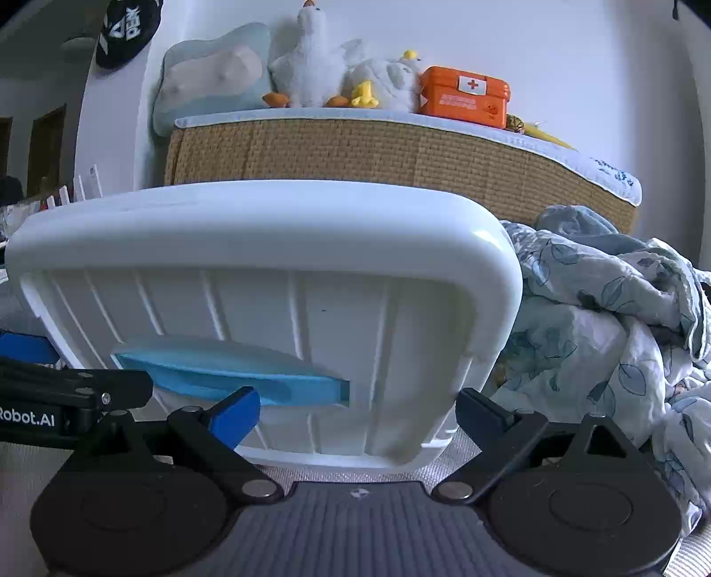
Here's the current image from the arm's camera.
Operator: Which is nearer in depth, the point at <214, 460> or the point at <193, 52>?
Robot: the point at <214, 460>
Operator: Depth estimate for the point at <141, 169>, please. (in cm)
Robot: roughly 63.6 centimetres
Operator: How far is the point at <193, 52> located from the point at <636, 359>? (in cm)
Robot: roughly 103.2 centimetres
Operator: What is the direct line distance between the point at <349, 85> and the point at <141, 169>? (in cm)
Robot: roughly 53.6 centimetres
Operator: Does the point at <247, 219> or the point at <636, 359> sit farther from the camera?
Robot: the point at <636, 359>
